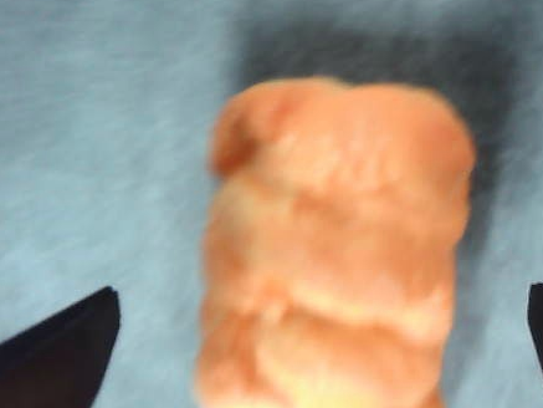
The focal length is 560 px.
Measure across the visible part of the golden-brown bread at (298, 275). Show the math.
Real span ≈ 5.2 cm
Endpoints: (203, 268), (454, 288)
Apparent span = √((454 - 203)² + (288 - 268)²) = 252 px
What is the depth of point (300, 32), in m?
0.145
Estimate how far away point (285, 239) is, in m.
0.106
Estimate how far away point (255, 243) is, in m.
0.108
